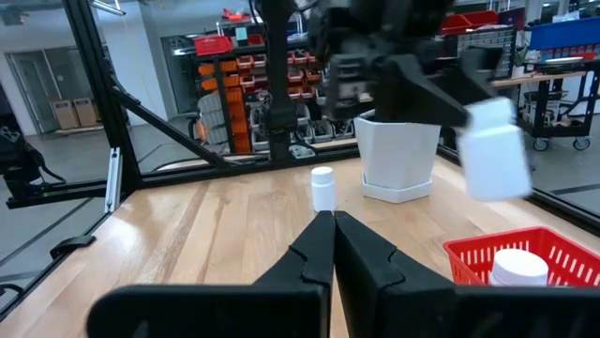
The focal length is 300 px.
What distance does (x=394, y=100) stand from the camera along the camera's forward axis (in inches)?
10.37

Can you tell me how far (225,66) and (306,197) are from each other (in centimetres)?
240.0

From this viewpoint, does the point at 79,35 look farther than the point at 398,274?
Yes

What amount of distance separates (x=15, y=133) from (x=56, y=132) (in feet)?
19.20

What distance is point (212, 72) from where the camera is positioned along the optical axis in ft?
8.77

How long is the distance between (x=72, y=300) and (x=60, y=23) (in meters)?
5.62

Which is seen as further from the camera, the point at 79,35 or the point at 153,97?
the point at 153,97

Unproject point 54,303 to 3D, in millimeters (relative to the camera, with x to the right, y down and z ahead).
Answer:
(-304, 165, 371)

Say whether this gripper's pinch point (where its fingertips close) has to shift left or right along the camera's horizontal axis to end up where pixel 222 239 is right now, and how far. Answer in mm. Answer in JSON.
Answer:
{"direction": "left", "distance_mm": 131}

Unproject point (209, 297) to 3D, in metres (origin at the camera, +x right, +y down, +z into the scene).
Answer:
(-0.010, 0.014, 0.034)

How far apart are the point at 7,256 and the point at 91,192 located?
2329 mm

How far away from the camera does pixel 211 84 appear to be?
107.34 inches

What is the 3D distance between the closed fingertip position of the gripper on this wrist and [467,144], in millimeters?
164

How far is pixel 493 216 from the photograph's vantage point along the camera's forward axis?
17.34 inches

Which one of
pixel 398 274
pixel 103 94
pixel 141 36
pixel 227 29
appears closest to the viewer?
pixel 398 274

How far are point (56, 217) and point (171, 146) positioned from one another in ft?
4.28

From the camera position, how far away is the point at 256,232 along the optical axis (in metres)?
0.48

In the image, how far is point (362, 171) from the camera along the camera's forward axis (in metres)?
0.67

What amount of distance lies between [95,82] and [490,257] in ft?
2.49

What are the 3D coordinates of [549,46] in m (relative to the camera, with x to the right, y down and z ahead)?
(2.141, -1.064, 2.585)

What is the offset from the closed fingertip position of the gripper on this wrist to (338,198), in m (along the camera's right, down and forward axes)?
(0.059, 0.033, 0.449)

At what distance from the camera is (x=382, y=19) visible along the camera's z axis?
0.32 metres

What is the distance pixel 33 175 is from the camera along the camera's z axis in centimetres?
70.4

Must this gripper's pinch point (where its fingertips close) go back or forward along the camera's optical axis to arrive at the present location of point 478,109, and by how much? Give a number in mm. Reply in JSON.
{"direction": "forward", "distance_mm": 106}

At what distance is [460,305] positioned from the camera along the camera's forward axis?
34 millimetres

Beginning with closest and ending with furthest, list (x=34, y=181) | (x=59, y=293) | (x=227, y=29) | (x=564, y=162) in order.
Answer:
(x=59, y=293) < (x=34, y=181) < (x=564, y=162) < (x=227, y=29)

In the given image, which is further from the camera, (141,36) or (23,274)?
(141,36)
